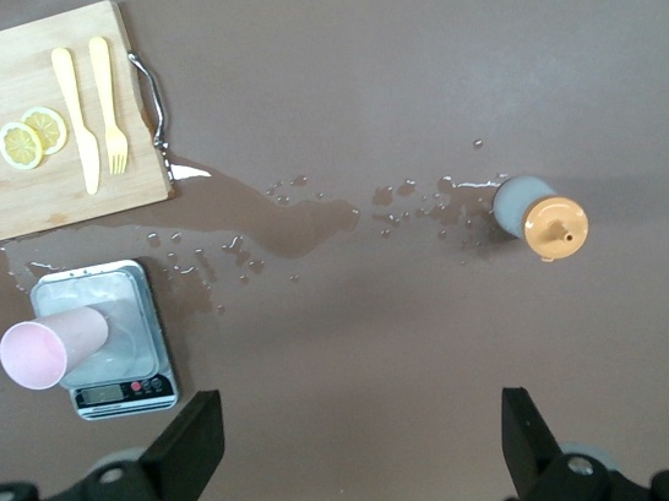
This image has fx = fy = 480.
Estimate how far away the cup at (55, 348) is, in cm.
51.9
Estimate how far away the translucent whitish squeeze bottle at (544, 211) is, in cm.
40.1
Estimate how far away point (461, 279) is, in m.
0.578
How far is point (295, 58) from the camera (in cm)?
55.3
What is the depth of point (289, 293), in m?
0.599
